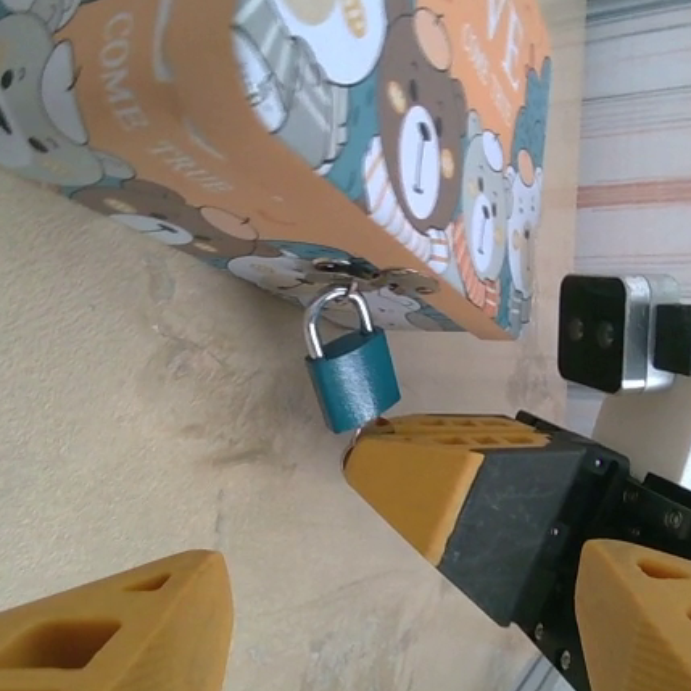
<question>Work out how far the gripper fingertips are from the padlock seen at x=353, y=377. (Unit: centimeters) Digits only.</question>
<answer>9.3</answer>
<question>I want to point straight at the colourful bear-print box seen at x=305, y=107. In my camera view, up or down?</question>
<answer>up</answer>
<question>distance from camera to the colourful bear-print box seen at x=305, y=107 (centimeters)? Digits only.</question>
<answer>10.6</answer>
